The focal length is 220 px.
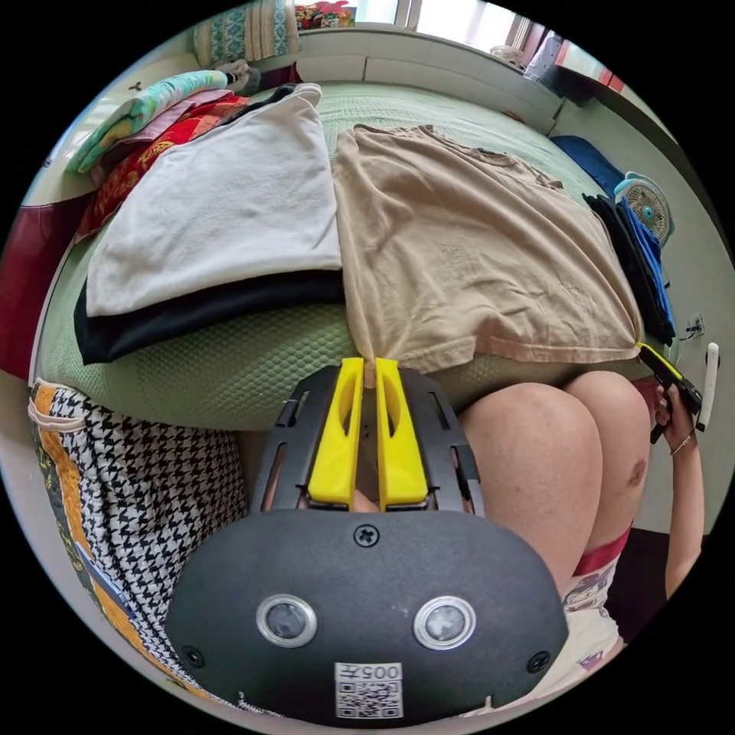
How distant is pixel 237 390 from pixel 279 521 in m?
0.166

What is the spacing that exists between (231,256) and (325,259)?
80 millimetres

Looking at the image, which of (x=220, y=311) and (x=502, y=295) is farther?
(x=502, y=295)

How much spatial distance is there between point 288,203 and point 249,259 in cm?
7.0

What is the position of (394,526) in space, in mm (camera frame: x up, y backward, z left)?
(-41, -49, -6)

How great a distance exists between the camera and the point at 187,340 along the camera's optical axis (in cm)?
15.8

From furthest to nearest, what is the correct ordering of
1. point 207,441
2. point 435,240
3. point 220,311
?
1. point 207,441
2. point 435,240
3. point 220,311

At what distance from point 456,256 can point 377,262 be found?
94 millimetres

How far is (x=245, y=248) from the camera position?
0.472ft

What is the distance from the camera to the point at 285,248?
15.1 centimetres

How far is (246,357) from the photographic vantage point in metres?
0.172

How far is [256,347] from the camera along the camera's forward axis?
0.566ft

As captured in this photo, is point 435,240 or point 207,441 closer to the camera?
point 435,240

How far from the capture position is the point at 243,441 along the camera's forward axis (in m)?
0.570

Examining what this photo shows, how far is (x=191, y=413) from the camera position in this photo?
0.185m

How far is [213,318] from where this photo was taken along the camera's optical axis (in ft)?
0.467

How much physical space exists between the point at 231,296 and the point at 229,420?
0.424ft

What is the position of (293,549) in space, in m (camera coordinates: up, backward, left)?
(-0.046, -0.043, 0.020)

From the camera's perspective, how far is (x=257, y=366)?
0.576ft

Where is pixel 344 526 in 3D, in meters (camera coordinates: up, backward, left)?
(-0.041, -0.049, 0.007)

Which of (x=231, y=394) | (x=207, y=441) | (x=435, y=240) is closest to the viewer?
(x=231, y=394)

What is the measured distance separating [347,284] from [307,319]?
0.148ft
